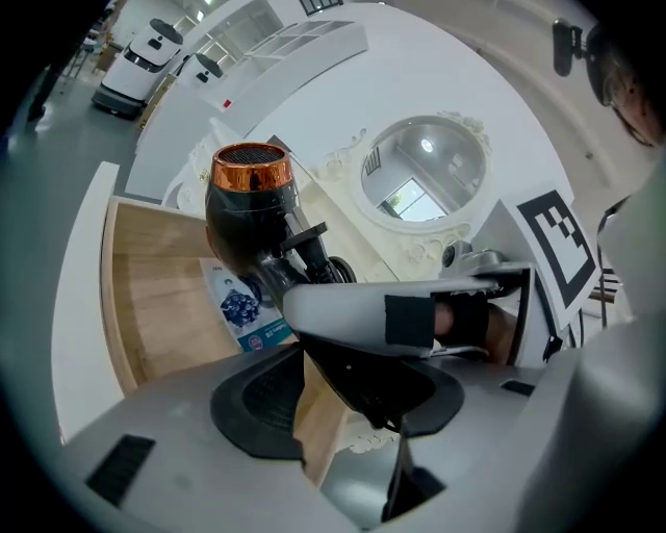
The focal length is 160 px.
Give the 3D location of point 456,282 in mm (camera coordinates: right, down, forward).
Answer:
(59, 8, 67)

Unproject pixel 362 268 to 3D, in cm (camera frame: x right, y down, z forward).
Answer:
(8.6, 0.7, 50.8)

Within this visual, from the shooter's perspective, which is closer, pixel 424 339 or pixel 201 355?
pixel 424 339

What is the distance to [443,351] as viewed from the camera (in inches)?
2.69

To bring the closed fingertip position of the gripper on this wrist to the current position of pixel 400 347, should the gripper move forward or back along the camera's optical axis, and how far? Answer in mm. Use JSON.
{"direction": "back", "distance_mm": 40}

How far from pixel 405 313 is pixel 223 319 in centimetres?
22.7

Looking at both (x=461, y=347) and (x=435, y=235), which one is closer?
(x=461, y=347)

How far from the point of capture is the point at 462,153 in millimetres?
479

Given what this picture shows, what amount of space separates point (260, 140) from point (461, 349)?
1238 millimetres

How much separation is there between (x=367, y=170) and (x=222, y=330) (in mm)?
741

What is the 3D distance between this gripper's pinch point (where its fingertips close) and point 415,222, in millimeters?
537

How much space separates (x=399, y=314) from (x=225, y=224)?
0.11 metres

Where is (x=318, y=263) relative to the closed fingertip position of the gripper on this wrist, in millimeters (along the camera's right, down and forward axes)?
(-21, -55, 4)

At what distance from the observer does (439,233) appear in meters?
0.50

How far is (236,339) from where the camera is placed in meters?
0.18

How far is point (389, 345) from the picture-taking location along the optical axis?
7.2cm

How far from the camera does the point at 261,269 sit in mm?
97

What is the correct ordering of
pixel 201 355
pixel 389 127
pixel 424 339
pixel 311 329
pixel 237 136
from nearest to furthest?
pixel 424 339
pixel 311 329
pixel 201 355
pixel 237 136
pixel 389 127

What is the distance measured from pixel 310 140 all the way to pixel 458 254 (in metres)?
0.89

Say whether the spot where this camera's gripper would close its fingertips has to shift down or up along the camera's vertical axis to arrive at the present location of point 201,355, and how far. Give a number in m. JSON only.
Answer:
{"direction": "down", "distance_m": 0.051}

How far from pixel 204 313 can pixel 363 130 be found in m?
0.82

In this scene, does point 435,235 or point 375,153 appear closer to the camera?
point 435,235

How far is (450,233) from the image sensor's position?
19.19 inches

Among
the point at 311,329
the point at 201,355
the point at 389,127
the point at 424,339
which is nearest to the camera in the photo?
the point at 424,339

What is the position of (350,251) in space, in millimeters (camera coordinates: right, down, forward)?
(49, -51, 547)

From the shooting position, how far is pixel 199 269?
0.19 metres

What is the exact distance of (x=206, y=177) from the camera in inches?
11.30
